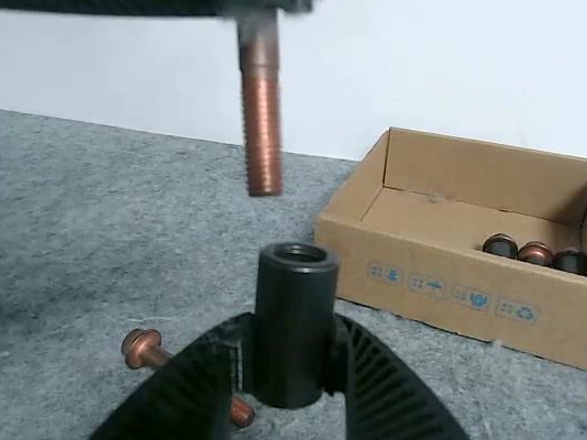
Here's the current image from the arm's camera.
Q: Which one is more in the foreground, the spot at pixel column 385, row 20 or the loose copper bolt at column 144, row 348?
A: The loose copper bolt at column 144, row 348, by the look of it.
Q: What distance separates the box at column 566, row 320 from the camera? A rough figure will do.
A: 23 cm or so.
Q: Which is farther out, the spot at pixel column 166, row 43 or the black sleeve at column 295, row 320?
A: I think the spot at pixel column 166, row 43.
